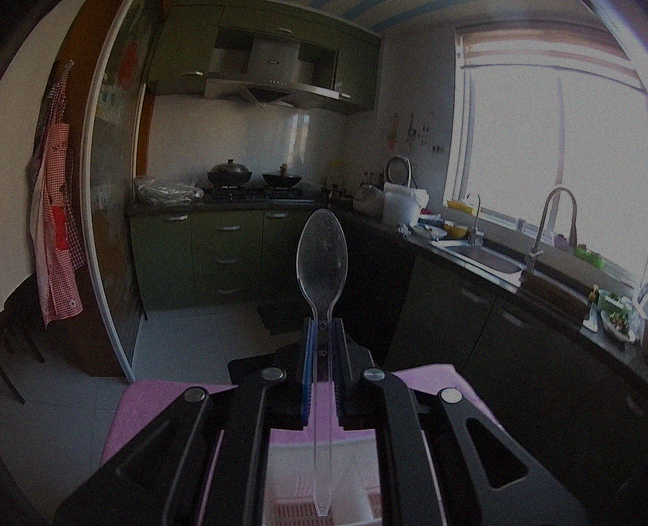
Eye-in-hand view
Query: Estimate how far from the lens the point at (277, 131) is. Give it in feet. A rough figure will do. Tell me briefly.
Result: 6 ft, roughly.
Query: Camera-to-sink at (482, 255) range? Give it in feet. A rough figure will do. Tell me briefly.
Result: Around 4 ft.
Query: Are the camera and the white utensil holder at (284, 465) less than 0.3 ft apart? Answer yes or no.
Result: No
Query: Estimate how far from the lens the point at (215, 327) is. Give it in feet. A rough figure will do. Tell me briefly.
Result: It's 5 ft away.
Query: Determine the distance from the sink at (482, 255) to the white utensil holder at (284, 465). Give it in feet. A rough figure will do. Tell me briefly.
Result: It's about 4 ft.
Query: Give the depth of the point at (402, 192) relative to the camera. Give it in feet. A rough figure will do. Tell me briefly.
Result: The camera is 4 ft from the point at (402, 192).
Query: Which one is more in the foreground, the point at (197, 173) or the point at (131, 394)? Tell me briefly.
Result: Going with the point at (131, 394).
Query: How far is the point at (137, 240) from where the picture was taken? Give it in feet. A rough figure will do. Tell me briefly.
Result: 4 ft or so.
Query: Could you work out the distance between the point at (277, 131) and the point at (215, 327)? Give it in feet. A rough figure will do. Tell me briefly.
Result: 5 ft or so.
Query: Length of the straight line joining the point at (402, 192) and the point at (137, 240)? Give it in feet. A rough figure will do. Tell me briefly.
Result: Straight line: 5 ft.
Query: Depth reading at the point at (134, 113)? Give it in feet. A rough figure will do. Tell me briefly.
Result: Around 3 ft.
